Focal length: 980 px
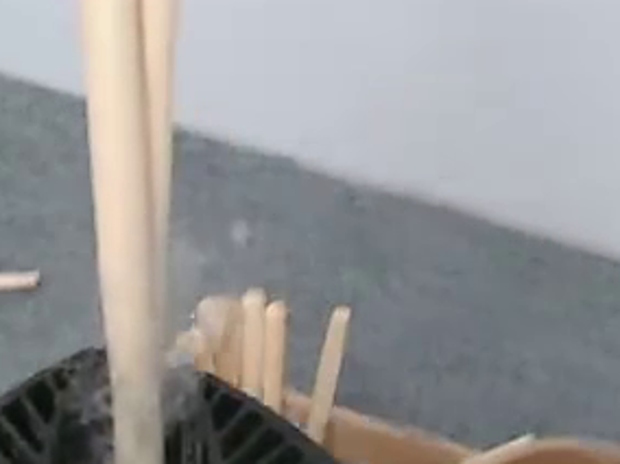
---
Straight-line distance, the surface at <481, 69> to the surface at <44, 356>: 9.5 inches.
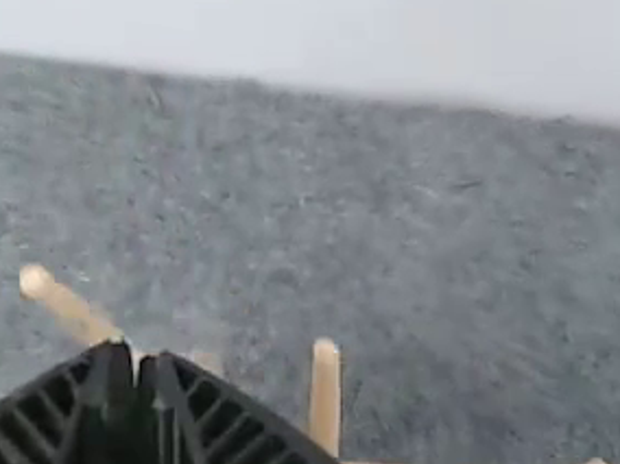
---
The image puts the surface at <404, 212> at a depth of 16.7 inches.
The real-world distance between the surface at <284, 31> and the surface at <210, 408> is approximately 12.2 inches.
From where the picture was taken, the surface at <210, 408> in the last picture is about 4.7 inches away.
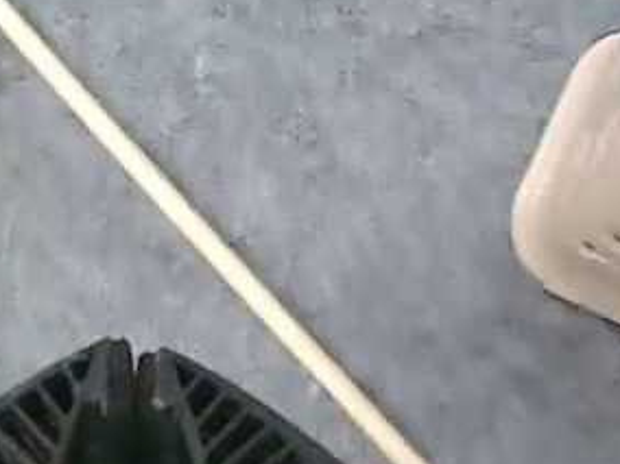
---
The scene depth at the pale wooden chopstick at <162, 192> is 9.7 inches.
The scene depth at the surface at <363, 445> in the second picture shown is 14.4 inches.
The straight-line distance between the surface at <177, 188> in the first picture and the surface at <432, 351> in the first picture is 5.9 inches.
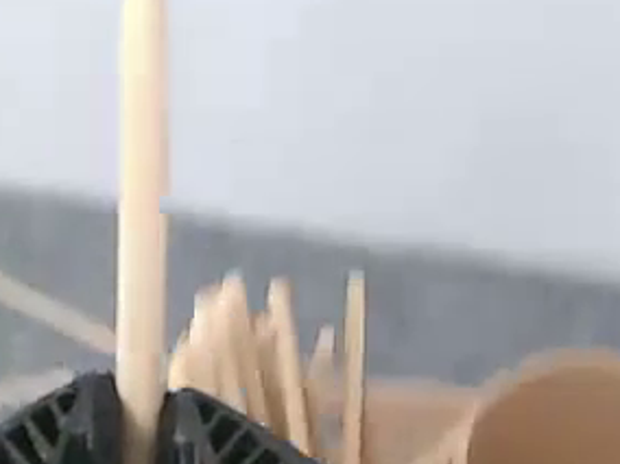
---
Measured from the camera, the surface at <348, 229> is 21.8 inches away.
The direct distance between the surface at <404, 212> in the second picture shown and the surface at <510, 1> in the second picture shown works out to 3.7 inches.
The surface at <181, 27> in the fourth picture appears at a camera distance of 19.4 inches.
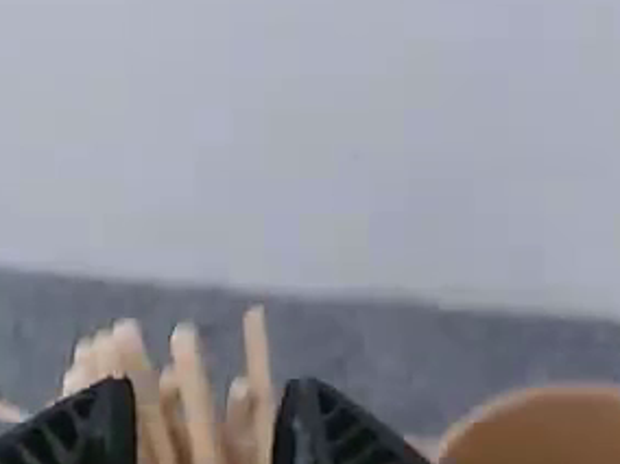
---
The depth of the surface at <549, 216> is 19.4 inches.
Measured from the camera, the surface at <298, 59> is 17.0 inches away.
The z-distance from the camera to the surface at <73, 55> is 16.9 inches.
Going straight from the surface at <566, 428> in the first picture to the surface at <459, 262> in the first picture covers 3.8 inches.
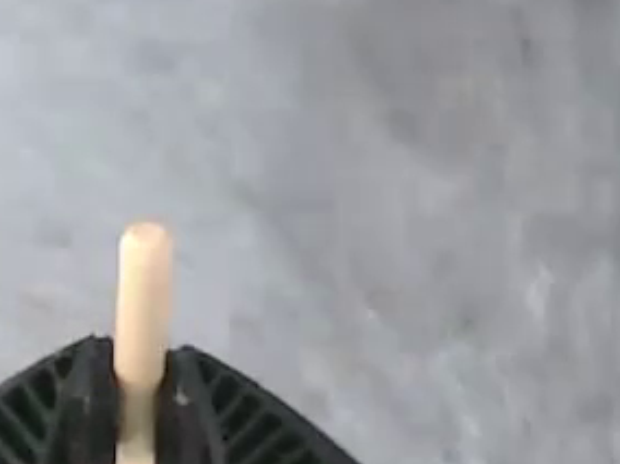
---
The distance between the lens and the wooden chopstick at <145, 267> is 5.2 inches.
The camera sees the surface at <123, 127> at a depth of 7.3 inches.
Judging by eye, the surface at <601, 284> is 7.6 inches from the camera.
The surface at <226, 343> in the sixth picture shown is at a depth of 7.8 inches.
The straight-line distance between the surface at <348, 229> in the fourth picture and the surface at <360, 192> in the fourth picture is 0.9 inches.
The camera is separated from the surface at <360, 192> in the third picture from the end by 21.9 inches.
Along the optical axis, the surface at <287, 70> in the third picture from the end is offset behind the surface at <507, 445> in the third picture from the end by 8.6 inches.
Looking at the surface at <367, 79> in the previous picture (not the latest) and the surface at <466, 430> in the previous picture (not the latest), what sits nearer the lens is the surface at <466, 430> in the previous picture (not the latest).
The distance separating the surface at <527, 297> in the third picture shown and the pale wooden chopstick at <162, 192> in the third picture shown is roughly 3.7 inches.
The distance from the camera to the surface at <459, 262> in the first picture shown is 20.1 inches.
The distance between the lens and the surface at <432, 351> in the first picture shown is 18.7 inches.
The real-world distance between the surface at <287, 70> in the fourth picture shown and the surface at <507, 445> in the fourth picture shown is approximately 10.6 inches.
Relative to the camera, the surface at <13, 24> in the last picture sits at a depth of 7.1 inches.
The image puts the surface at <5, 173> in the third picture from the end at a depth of 21.6 inches.
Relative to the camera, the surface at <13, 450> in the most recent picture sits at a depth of 4.3 inches.
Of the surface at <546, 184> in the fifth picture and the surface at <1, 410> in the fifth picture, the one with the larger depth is the surface at <546, 184> in the fifth picture.
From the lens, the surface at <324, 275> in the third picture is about 9.7 inches away.
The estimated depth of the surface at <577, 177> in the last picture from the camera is 7.4 inches.
